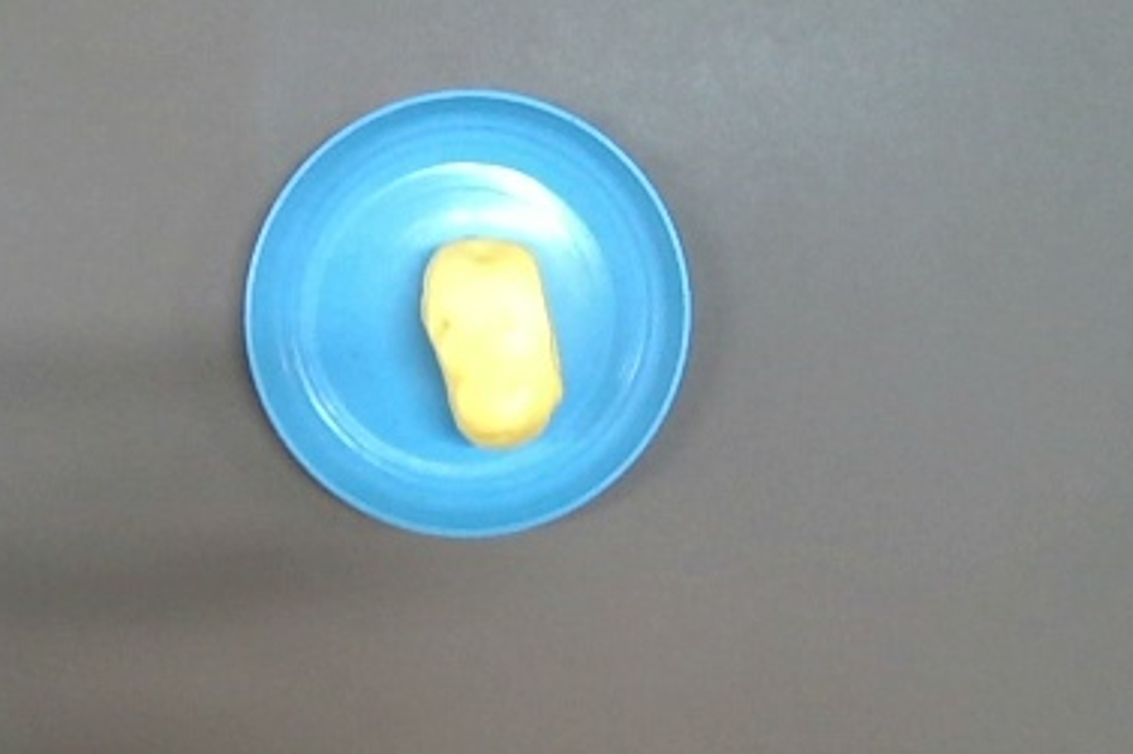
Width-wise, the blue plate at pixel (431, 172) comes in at 19.8 centimeters.
